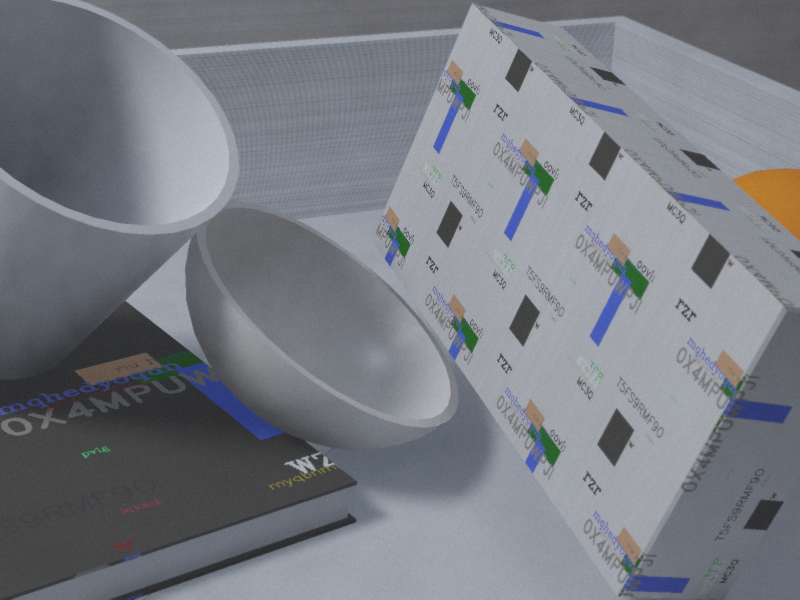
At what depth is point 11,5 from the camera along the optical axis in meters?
0.404

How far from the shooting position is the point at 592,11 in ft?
3.271

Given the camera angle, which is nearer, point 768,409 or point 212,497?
point 768,409

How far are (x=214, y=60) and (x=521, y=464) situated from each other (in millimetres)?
224

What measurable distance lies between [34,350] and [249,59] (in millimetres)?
202

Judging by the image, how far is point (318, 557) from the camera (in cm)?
38.6

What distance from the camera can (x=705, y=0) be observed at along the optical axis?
1020 mm

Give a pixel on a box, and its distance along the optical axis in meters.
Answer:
(605,304), 0.374 meters

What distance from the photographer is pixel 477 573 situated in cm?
38.1

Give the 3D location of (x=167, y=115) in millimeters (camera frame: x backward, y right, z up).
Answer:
(-429, -67, 53)

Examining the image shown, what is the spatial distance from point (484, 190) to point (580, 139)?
0.044m

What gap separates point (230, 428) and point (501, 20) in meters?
0.144

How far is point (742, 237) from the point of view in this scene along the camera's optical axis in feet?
1.152

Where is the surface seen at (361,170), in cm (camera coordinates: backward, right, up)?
(-61.5, -1.6, 5.3)

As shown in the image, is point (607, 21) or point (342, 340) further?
point (607, 21)

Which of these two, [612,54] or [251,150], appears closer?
[251,150]

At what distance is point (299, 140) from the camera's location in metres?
0.599

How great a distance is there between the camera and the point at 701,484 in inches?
13.51
